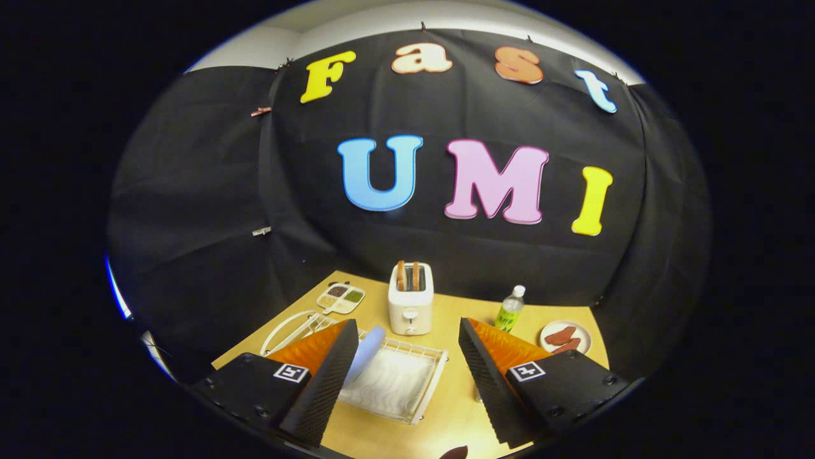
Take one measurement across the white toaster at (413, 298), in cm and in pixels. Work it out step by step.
Actual span ≈ 11.3 cm
Edge pixels: (388, 298), (432, 298)
Span in the image = 432 - 388 = 44 px
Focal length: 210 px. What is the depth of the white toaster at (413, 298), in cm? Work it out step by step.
Depth = focal length · actual span / span in the image = 210 · 11.3 / 44 = 53.9 cm
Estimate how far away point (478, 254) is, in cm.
74.8
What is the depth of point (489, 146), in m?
0.598
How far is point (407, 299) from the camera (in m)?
0.501
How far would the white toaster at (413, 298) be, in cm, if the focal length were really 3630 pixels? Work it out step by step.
Depth = focal length · actual span / span in the image = 3630 · 11.3 / 44 = 932.2 cm
